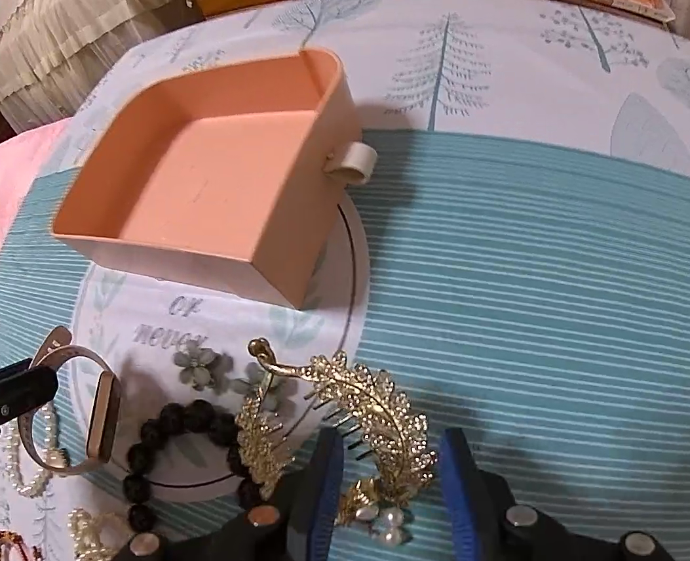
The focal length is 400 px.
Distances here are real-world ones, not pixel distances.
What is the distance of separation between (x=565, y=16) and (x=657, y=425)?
1.024 feet

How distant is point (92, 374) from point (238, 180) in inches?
5.82

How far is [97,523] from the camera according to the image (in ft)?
0.544

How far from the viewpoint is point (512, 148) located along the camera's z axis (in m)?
0.193

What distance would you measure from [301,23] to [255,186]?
0.197 metres

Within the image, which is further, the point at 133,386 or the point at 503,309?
the point at 133,386

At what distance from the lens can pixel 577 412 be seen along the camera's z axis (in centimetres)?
13.3

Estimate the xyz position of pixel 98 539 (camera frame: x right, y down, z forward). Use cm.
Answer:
(-14.9, 13.9, 16.2)

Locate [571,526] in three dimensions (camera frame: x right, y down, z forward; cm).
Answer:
(8.6, 9.3, 11.4)

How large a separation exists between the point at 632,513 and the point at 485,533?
0.103m

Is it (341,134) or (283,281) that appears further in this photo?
(341,134)

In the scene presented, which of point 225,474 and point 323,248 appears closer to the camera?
point 225,474

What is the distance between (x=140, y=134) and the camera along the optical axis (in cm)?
25.9

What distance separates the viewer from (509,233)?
173 mm

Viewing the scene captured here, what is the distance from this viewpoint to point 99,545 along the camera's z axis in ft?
0.524

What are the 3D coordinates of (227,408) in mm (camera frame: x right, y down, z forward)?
(-55, 57, 173)

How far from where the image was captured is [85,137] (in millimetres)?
342

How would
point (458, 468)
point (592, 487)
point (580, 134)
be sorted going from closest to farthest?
point (458, 468) → point (592, 487) → point (580, 134)

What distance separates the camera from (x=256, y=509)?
0.253 ft

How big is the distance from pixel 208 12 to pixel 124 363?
4.060 feet

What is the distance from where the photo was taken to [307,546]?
67mm

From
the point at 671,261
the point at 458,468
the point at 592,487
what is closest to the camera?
the point at 458,468

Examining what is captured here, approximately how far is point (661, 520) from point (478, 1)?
0.379 metres
